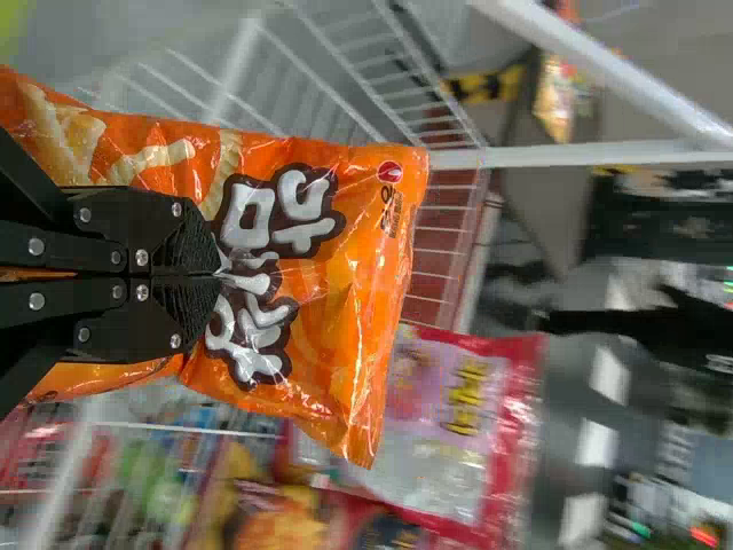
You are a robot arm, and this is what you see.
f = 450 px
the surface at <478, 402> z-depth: 36.4 centimeters
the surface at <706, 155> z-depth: 36.1 centimeters
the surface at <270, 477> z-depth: 40.4 centimeters
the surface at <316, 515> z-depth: 36.1 centimeters
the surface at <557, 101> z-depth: 128.8 centimeters
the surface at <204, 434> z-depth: 37.7 centimeters
